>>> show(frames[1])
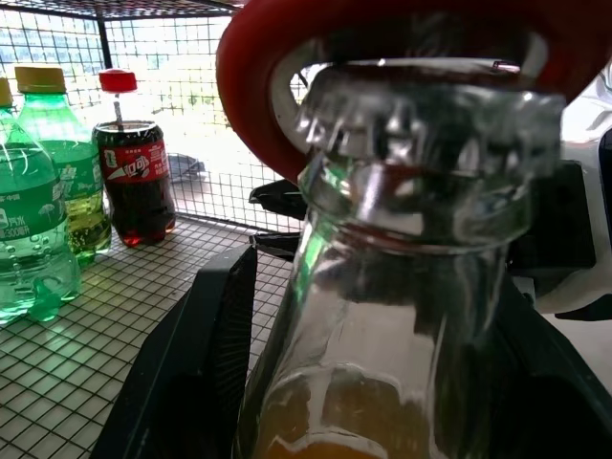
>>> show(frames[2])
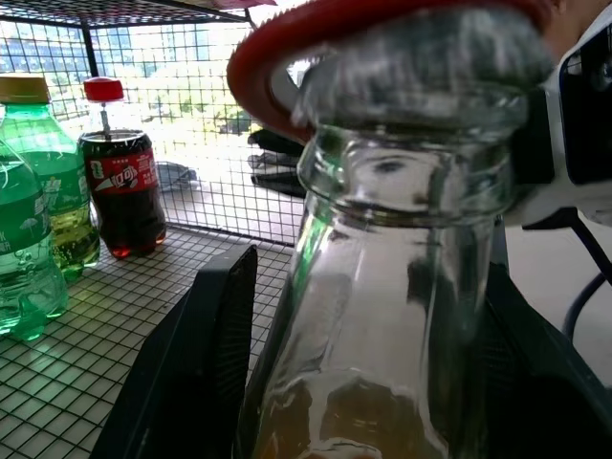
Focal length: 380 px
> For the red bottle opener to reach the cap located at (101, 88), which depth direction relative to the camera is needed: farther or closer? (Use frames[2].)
Farther.
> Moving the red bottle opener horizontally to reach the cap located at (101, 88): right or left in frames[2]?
Left.
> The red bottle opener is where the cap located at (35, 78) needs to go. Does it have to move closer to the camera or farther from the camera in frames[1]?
Closer.
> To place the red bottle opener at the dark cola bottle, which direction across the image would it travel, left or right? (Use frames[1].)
Left.
